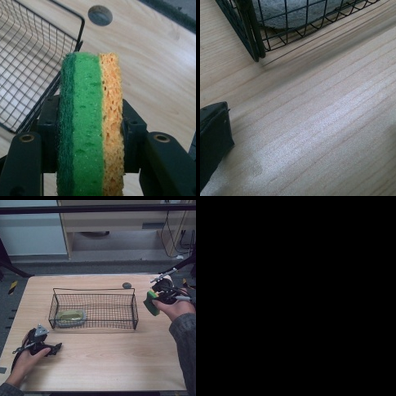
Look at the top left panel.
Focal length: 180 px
Input: How far from the camera would you say the green-and-yellow scouring sponge near (90, 123) is?
Output: about 7.3cm
Input: From where the camera is, is point (54, 100) the more distant one compared to point (118, 167)? True or false?
Output: true
Input: dist point (107, 161) to the green-and-yellow scouring sponge near (90, 123)?
Output: about 1.6cm
Input: distance from camera to point (107, 161)?
Output: about 7.1cm
